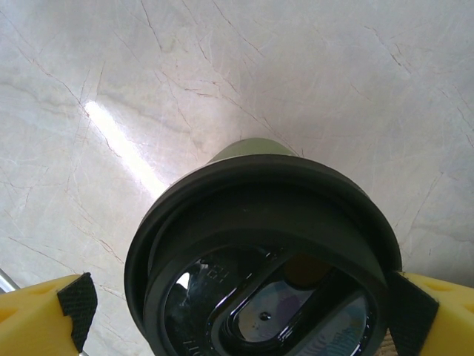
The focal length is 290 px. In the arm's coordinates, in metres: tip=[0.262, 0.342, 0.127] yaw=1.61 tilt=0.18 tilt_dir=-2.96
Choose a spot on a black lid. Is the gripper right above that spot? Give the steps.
Black lid: at (263, 252)
Going straight down, the gripper lands at: (238, 288)
Gap right in the image ≈ 0.008 m
Gap up in the image ≈ 0.016 m
Image right, in the arm's axes = (cos(yaw), sin(yaw)) = (cos(1.61), sin(1.61)) = (-0.039, 0.999)
Image up, in the arm's axes = (-sin(yaw), cos(yaw)) = (-0.999, -0.039)
Move = gap right × image right + gap up × image up = 0.008 × (-0.039, 0.999) + 0.016 × (-0.999, -0.039) = (-0.016, 0.007) m
New position = tip + move = (0.262, 0.342) + (-0.016, 0.007) = (0.246, 0.349) m
Distance to move = √((-0.016)² + 0.007²) = 0.017 m
Lined up (within 0.02 m)? 0.017 < 0.02, so yes
